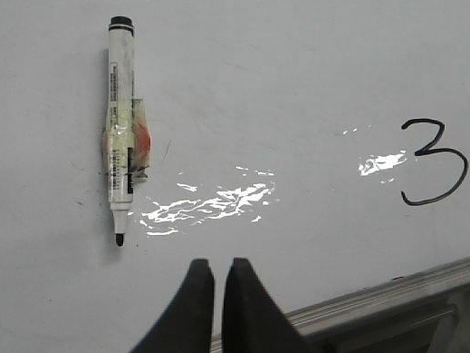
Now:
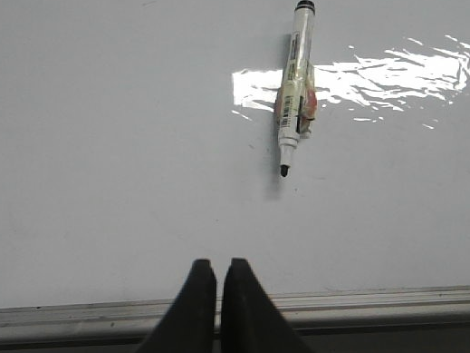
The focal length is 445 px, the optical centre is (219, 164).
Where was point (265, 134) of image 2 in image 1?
[95, 185]
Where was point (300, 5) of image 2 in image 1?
[114, 25]
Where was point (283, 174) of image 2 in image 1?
[119, 243]
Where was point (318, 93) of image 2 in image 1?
[150, 126]
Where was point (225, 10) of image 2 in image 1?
[16, 19]
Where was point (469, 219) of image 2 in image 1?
[308, 239]
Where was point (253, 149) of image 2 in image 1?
[82, 206]
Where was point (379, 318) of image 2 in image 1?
out of view
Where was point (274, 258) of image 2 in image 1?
[122, 326]
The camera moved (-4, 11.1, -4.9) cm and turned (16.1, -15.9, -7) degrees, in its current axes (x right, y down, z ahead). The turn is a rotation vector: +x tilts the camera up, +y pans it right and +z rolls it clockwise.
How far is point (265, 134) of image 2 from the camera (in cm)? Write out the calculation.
Same point in image 1: (95, 185)
Lens distortion: small
Without the rotation = (95, 185) rotated by (-16.1, 15.9, 7) degrees = (210, 304)
Shift in y = 304 − 134 = 170 px
Pixels from centre = 304 − 164 = 140 px
Depth = (focal length × move down − pixels from centre × move ahead) / shift = (445 × 11.1 − 140 × (-4.9)) / 170 = (4939.5 − (-686)) / 170 = 5625.5 / 170 = 33.1 cm
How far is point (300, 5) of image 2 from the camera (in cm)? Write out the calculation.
Same point in image 1: (114, 25)
Lens distortion: small
Without the rotation = (114, 25) rotated by (-16.1, 15.9, 7) degrees = (251, 153)
Shift in y = 153 − 5 = 148 px
Pixels from centre = 153 − 164 = -11 px
Depth = (focal length × move down − pixels from centre × move ahead) / shift = (445 × 11.1 − (-11) × (-4.9)) / 148 = (4939.5 − 53.9) / 148 = 4885.6 / 148 = 33.0 cm
